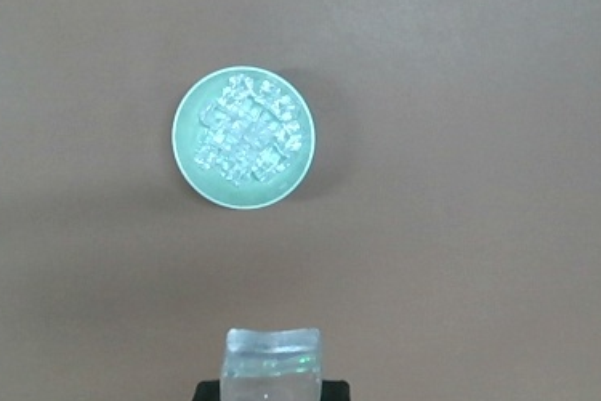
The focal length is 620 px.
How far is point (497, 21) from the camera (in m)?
0.608
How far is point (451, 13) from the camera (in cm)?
60.7
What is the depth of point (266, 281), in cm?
65.8
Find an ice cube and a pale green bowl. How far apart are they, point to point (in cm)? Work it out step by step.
Ice cube: pixel (271, 371), depth ~ 15.1 cm
Pale green bowl: pixel (250, 194), depth ~ 61.0 cm
Difference across the image ~ 6.4 cm
Depth difference = 61.0 - 15.1 = 45.9 cm
Distance = sqrt(difference across the image**2 + depth difference**2) = sqrt(6.4**2 + 45.9**2) = 46.3 cm
